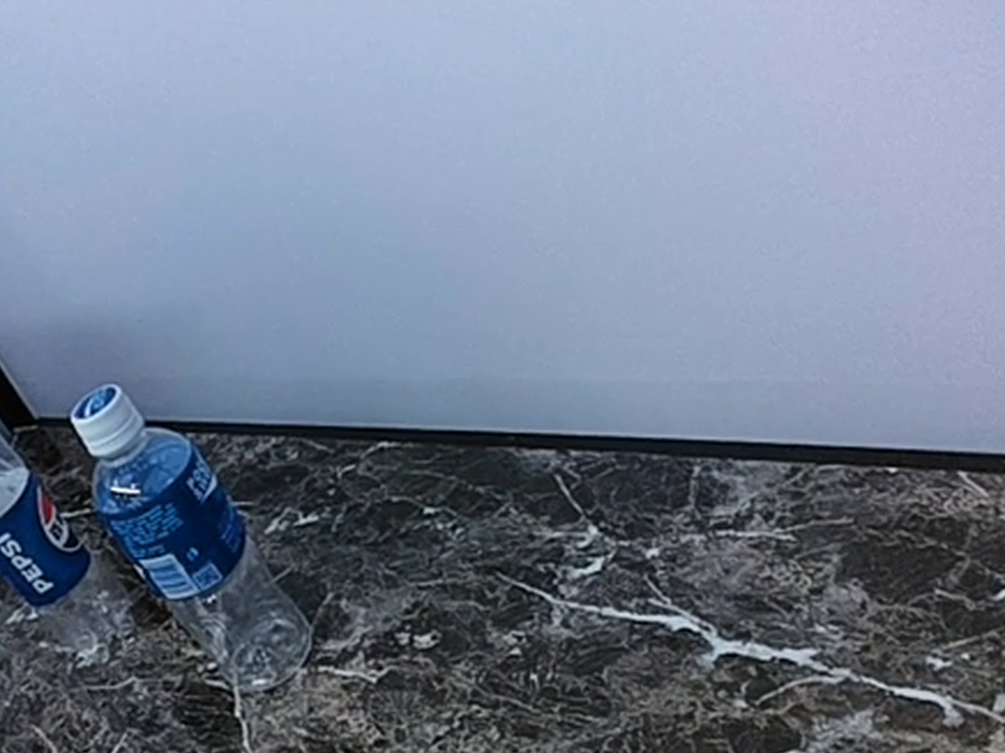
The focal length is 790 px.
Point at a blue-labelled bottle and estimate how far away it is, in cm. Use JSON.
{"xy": [174, 521], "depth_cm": 38.1}
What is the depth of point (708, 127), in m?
0.385
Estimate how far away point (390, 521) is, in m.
0.548
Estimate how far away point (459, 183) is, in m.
0.478
